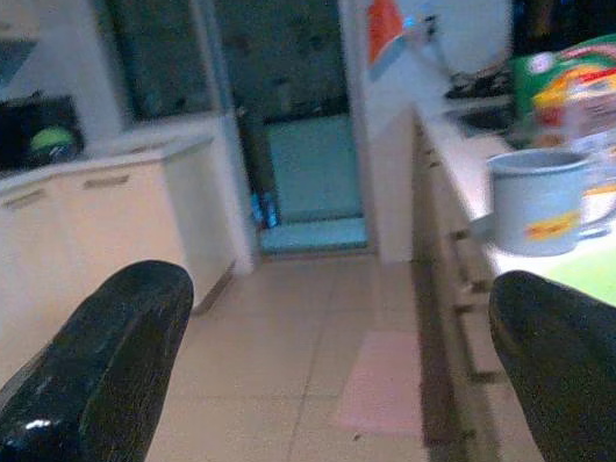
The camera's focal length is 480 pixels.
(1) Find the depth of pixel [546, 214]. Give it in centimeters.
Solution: Around 40.3 cm.
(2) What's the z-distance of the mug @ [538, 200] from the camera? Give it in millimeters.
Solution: Looks like 400 mm.
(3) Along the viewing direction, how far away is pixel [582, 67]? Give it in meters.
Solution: It's 0.584 m away.
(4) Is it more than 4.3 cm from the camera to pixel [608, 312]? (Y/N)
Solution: Y
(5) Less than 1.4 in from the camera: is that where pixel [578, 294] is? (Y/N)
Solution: N
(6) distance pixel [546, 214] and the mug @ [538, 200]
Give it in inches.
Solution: Best guess: 0.6 in.
